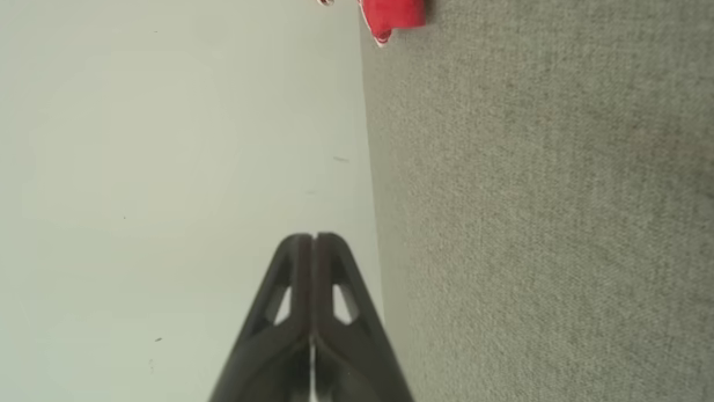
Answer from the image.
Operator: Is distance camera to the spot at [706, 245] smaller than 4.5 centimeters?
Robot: No
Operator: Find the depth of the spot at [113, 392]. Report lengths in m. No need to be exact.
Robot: 0.64
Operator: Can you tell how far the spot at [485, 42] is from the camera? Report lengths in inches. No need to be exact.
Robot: 7
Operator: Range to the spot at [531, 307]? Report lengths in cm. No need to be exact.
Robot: 17
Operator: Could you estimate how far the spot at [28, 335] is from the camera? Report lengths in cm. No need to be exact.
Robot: 58
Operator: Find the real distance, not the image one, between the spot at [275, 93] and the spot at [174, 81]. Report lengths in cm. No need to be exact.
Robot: 9
